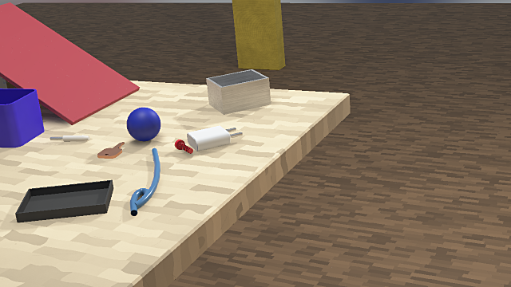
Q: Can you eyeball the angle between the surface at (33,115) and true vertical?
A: 0 deg
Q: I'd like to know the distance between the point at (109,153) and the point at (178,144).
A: 78mm
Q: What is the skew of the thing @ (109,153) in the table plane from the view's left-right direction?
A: 71 deg
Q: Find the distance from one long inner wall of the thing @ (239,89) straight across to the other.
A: 48mm
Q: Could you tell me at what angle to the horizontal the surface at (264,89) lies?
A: 90 deg
